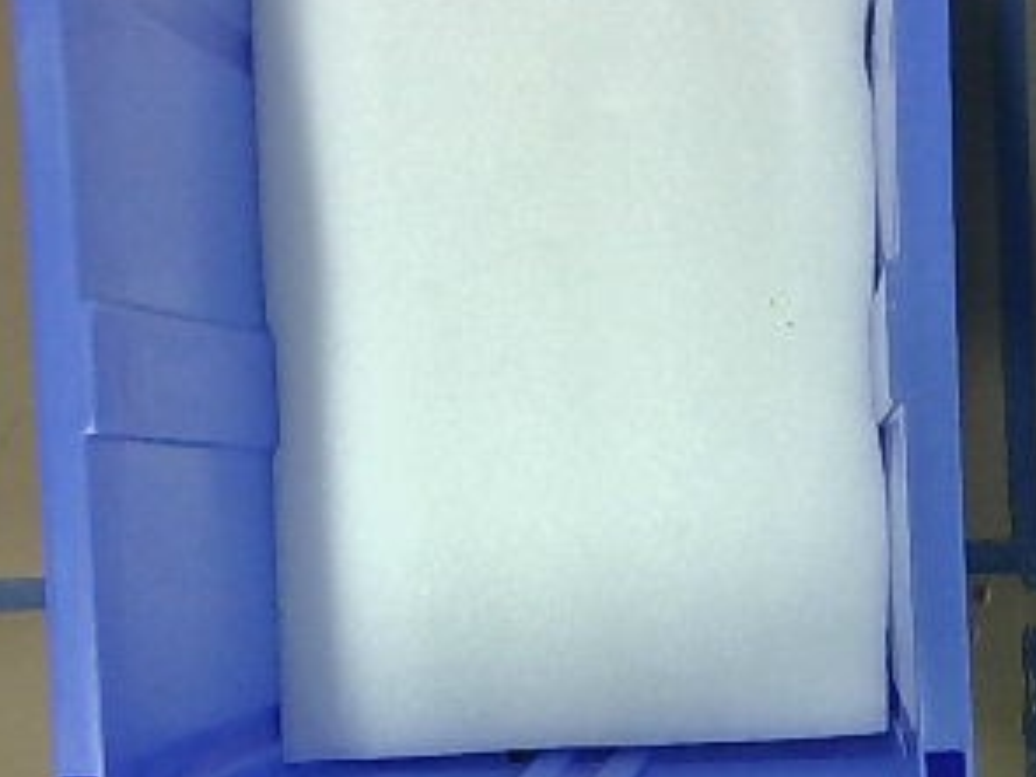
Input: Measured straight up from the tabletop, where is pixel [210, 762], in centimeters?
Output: Relative to the tabletop, the height of pixel [210, 762] is 8.4 centimeters.
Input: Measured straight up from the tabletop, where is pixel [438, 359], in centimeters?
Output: Measured up from the tabletop, pixel [438, 359] is at 3.2 centimeters.
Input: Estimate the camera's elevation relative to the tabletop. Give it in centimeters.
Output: The lens's height over the tabletop is 48.1 centimeters.
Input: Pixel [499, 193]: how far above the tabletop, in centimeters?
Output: Relative to the tabletop, the height of pixel [499, 193] is 3.1 centimeters.
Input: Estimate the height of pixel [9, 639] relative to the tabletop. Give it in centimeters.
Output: Pixel [9, 639] is 0.0 centimeters above the tabletop.
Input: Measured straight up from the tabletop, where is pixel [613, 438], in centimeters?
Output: Measured up from the tabletop, pixel [613, 438] is at 3.1 centimeters.
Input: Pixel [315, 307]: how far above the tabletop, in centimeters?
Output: Pixel [315, 307] is 3.2 centimeters above the tabletop.
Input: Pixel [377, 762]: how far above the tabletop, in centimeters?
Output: Relative to the tabletop, the height of pixel [377, 762] is 2.7 centimeters.
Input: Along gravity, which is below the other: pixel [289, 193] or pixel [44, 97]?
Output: Of pixel [289, 193] and pixel [44, 97], pixel [289, 193] is lower.
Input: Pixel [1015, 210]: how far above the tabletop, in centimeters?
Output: Measured up from the tabletop, pixel [1015, 210] is at 0.0 centimeters.
